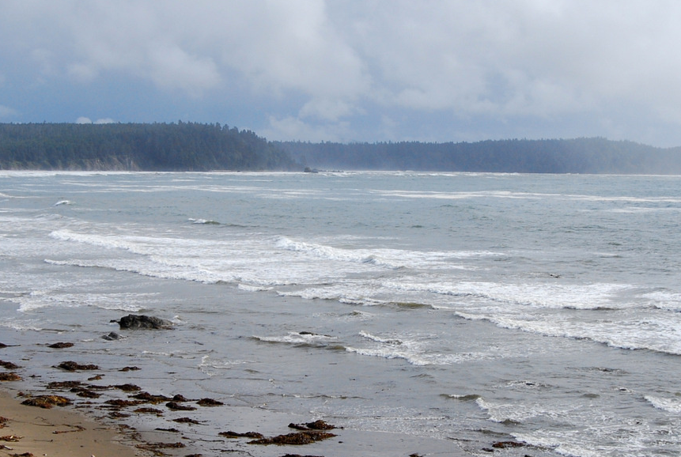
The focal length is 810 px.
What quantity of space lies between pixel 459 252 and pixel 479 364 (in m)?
18.3

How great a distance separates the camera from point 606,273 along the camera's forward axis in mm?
25127

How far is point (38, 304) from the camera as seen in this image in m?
18.5

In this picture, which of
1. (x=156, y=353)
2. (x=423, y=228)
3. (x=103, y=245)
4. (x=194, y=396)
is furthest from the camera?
(x=423, y=228)

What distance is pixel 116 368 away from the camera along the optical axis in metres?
12.9

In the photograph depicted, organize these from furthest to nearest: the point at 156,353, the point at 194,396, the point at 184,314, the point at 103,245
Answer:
the point at 103,245
the point at 184,314
the point at 156,353
the point at 194,396

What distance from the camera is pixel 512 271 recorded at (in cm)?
2548

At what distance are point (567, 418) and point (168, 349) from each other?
7057mm

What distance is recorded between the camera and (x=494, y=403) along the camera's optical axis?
36.4 ft

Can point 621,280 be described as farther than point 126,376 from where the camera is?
Yes

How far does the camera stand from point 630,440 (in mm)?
9546

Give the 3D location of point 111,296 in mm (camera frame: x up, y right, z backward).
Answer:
(-1654, -5577, -19922)

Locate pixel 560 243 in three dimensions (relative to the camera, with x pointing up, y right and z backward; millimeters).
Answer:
(-689, 9682, -35226)

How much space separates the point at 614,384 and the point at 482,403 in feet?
7.93

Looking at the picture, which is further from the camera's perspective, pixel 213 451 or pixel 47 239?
pixel 47 239

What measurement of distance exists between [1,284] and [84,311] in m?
4.82

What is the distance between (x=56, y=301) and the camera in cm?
1897

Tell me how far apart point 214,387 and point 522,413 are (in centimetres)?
441

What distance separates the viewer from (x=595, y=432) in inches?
386

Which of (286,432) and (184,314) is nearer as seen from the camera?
(286,432)

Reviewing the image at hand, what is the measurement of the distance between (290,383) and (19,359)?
467 cm

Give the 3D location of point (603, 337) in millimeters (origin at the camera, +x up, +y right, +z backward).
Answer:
(-2117, 5104, -15522)

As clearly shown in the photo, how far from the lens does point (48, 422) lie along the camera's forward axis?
9734 millimetres
